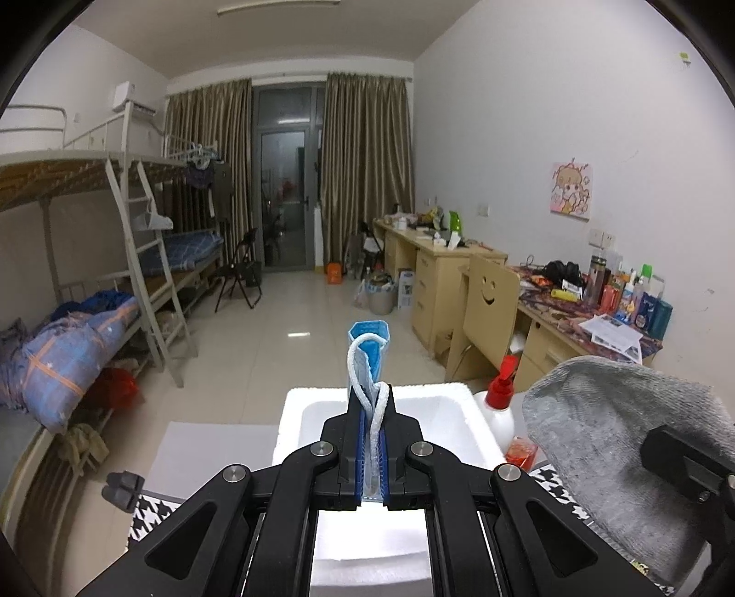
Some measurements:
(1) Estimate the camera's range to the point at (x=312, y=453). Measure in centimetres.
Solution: Depth: 8 cm.
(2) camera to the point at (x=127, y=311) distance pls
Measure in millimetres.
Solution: 1192 mm, roughly.
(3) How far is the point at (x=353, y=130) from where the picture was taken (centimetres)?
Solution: Its depth is about 296 cm.
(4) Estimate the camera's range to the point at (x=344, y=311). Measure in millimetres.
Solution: Close to 2612 mm.
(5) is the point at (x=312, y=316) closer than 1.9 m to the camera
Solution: no
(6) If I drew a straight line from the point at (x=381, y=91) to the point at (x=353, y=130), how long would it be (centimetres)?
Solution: Best guess: 70 cm.
